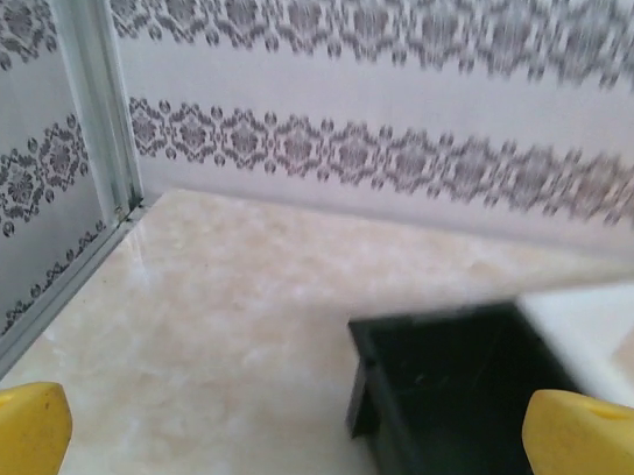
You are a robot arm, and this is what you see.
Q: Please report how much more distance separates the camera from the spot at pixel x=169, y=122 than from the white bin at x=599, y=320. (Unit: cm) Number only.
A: 17.4
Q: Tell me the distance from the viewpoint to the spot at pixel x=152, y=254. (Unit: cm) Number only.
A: 45.1
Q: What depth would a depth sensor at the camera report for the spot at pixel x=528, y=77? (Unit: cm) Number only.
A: 41.3
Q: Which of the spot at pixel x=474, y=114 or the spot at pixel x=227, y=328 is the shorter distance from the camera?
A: spot at pixel x=227, y=328
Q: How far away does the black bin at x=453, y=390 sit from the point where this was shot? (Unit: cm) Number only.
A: 34.5
